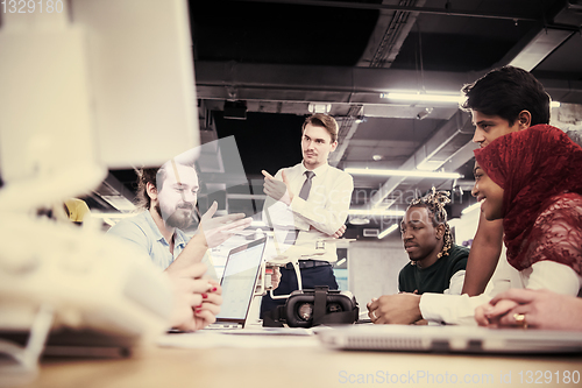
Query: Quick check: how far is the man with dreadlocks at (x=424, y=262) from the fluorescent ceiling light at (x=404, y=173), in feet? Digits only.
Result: 9
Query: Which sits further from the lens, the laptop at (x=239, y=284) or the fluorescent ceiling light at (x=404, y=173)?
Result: fluorescent ceiling light
